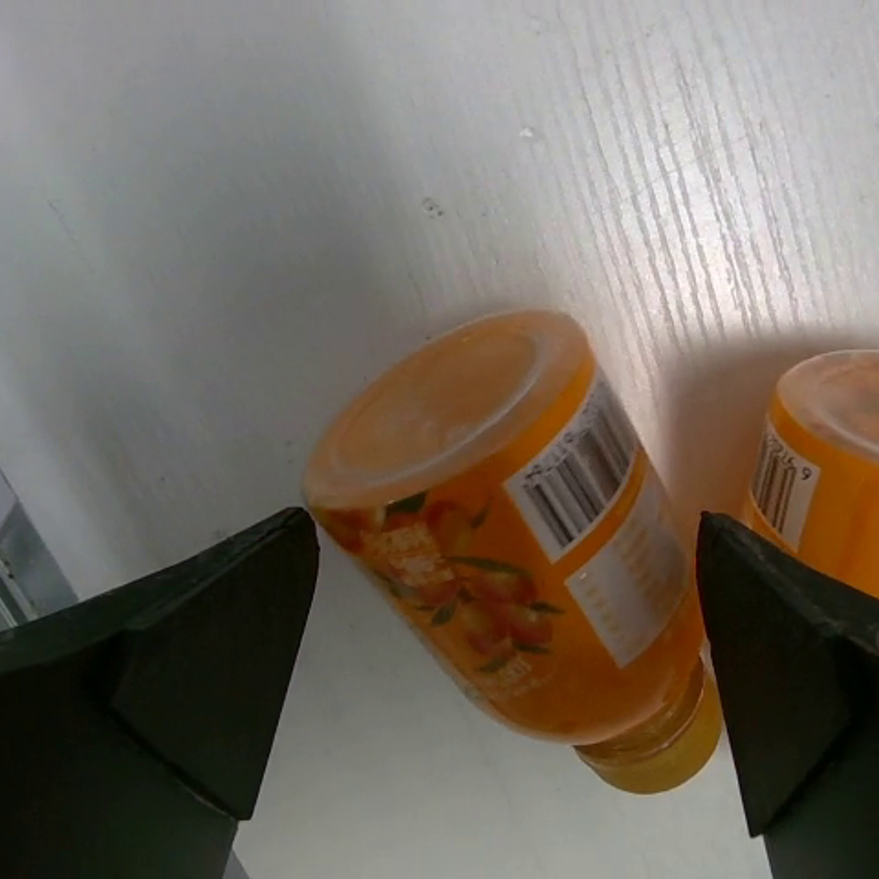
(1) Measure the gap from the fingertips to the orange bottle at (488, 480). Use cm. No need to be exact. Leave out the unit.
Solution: 4
